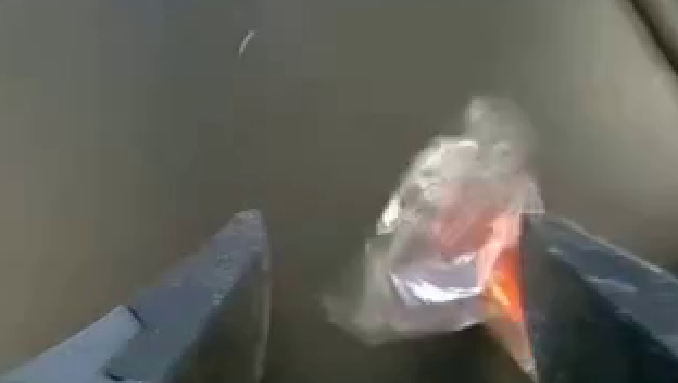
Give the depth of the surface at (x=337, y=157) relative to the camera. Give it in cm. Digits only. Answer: 12.1
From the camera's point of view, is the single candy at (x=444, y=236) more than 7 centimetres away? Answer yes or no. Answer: yes
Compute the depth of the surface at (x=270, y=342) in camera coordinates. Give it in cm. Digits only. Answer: 11.0
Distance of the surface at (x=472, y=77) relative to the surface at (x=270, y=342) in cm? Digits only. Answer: 6.0
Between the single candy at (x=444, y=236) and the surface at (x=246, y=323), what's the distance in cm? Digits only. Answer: 4.0
